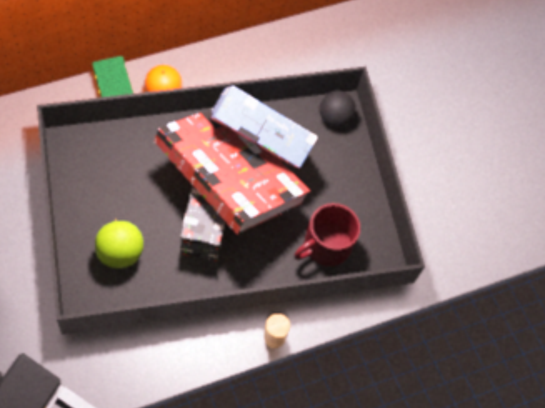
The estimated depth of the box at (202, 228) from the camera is 4.8 feet.
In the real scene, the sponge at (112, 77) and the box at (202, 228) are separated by 1.2 feet, point to point.
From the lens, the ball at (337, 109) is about 5.3 feet away.
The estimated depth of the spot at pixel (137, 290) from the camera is 4.9 feet.
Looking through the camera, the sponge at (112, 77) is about 5.4 feet away.
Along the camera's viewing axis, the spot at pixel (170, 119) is 5.4 feet out.
